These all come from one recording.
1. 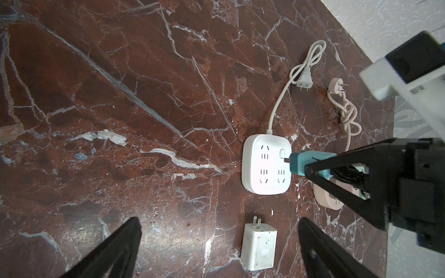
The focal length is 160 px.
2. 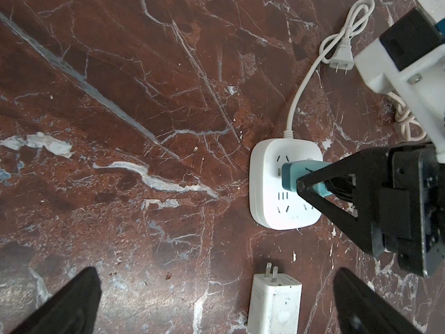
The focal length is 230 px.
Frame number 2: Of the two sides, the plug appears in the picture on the right.
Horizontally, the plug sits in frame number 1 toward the right.
